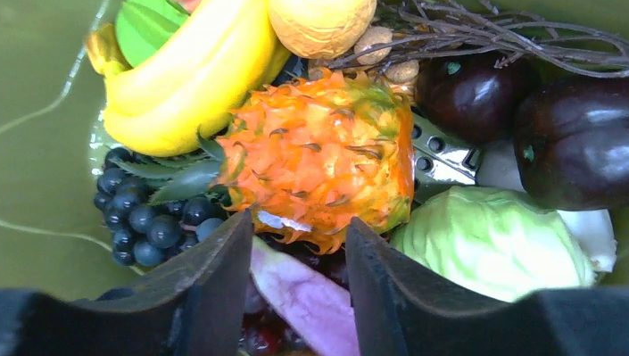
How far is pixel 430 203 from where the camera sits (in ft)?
0.66

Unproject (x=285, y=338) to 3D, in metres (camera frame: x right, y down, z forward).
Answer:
(-0.016, 0.091, 0.218)

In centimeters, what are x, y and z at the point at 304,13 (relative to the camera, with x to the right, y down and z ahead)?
(-0.5, -7.8, 18.2)

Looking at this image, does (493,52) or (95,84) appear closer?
(493,52)

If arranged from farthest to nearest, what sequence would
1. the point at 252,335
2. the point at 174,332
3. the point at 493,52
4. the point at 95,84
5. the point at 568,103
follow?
the point at 95,84 → the point at 252,335 → the point at 493,52 → the point at 568,103 → the point at 174,332

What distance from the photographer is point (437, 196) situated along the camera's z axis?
7.99 inches

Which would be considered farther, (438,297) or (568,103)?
(568,103)

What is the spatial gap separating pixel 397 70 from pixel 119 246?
0.21m

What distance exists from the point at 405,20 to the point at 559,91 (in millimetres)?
83

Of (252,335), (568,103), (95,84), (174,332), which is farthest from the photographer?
(95,84)

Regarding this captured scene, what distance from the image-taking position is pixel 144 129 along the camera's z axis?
0.746ft

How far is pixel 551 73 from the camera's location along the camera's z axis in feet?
0.62

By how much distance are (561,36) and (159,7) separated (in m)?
0.24

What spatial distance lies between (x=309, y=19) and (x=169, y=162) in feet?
0.44

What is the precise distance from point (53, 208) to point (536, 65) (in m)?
0.32

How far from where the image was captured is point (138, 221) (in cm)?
23.6

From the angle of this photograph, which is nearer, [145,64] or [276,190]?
[276,190]

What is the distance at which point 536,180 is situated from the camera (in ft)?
0.59

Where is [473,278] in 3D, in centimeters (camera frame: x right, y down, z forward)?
(7.0, 4.4, 17.1)

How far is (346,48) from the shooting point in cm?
20.1

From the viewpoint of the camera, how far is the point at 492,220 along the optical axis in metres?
0.18

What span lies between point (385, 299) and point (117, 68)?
0.25 metres

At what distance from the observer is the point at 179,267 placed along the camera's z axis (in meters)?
0.09
